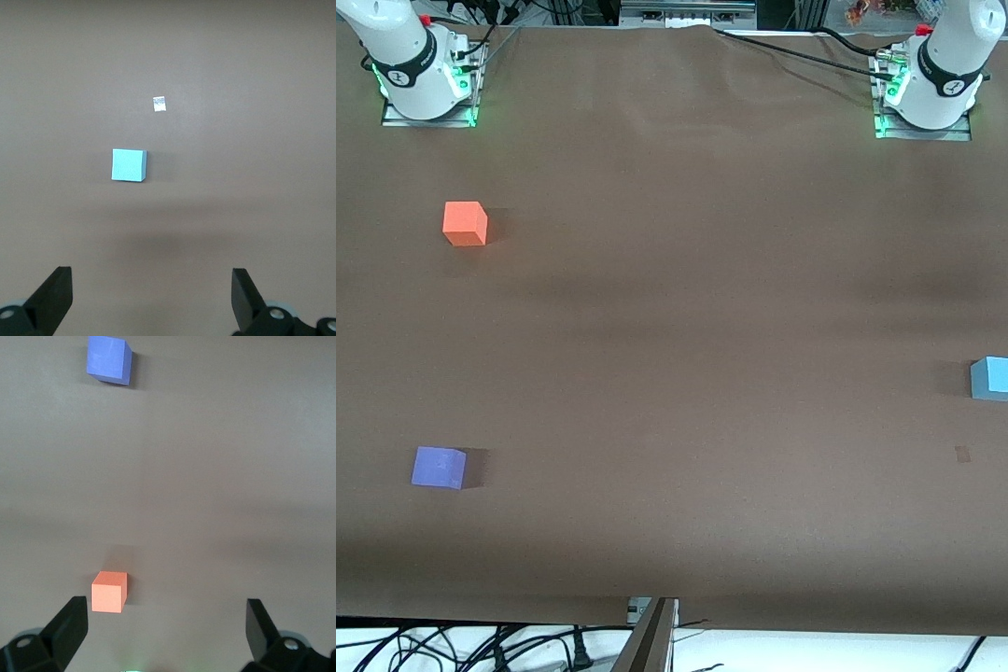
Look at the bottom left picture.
Question: Please say distance from gripper finger tip until the purple block at (108, 359). I need it in m. No need to be exact. Answer in JSON.
Answer: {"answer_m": 0.43}

Question: to reach the orange block at (108, 591) do the jaws go right? Answer in JSON.
Answer: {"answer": false}

Question: how far do I still have to push forward to be even with the orange block at (108, 591)
I need it in m. No need to be exact. Answer in JSON.
Answer: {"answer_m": 0.37}

